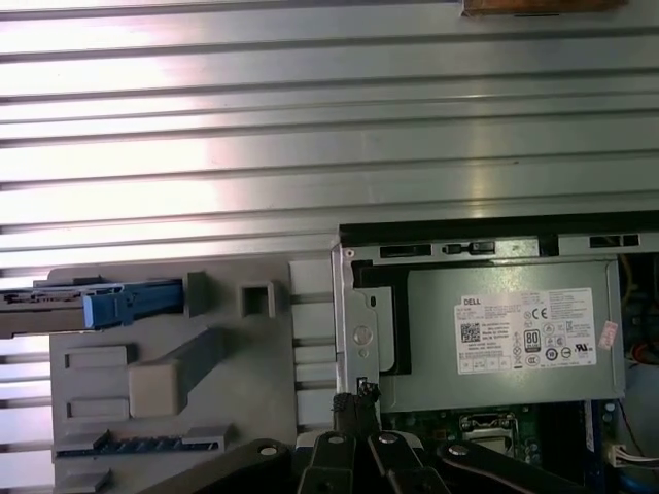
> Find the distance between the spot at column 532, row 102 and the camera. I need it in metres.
Somewhere near 0.385 m.
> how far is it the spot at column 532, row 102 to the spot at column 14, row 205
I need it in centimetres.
I get 49.5 cm.
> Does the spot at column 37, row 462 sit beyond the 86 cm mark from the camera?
no
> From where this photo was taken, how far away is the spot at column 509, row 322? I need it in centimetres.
Around 22.0 cm.
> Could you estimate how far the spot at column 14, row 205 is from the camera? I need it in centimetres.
The spot at column 14, row 205 sits about 37.2 cm away.
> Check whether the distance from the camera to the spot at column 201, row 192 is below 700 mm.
yes
